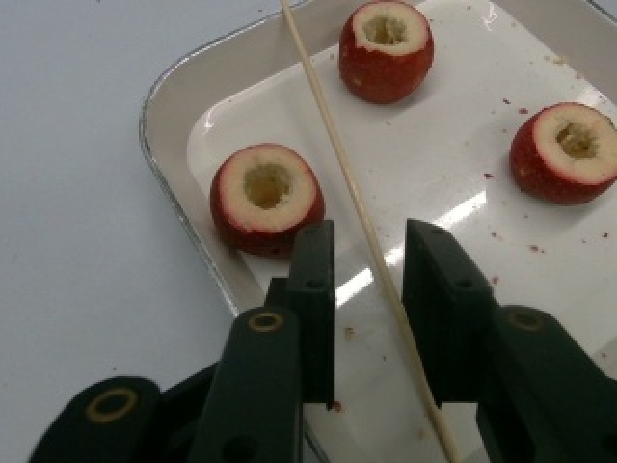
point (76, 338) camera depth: 118 mm
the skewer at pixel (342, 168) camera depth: 132 mm
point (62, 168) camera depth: 140 mm
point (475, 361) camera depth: 67 mm
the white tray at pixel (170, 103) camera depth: 131 mm
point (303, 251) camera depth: 82 mm
